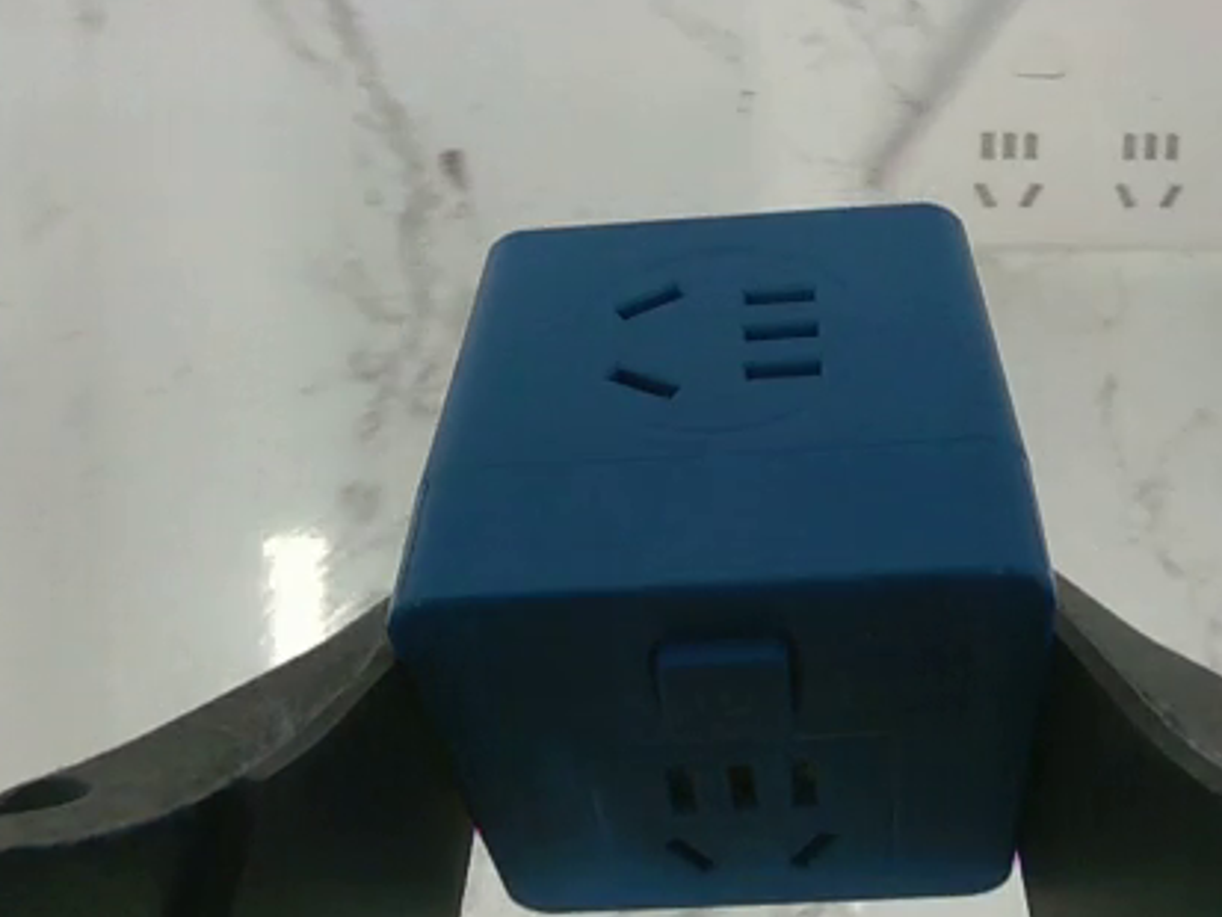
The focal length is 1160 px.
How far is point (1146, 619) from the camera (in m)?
0.362
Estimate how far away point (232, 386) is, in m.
0.351
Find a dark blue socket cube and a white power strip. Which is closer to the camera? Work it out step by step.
Dark blue socket cube: at (723, 599), depth ~ 9.9 cm
White power strip: at (1146, 105), depth ~ 33.2 cm
Compare the depths: 9.9 < 33.2
Closer to the camera: dark blue socket cube
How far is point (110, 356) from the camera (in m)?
0.349
